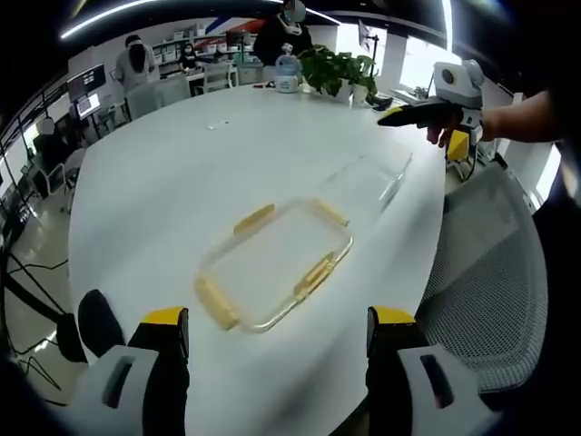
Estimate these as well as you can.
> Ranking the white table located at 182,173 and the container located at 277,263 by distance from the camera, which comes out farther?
white table
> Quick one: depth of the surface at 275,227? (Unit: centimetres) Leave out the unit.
25.4
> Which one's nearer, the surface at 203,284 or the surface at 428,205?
surface at 203,284
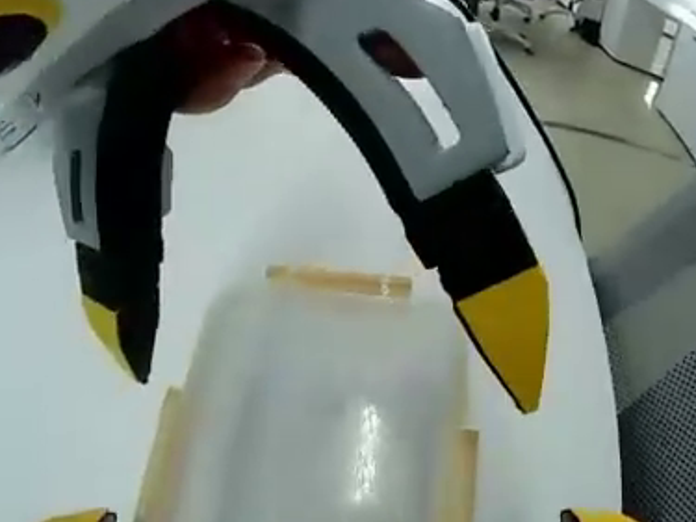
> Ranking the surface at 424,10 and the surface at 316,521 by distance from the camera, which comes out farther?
surface at 316,521
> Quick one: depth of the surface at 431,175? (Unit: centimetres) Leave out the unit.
8.1
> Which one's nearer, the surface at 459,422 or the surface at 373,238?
surface at 459,422
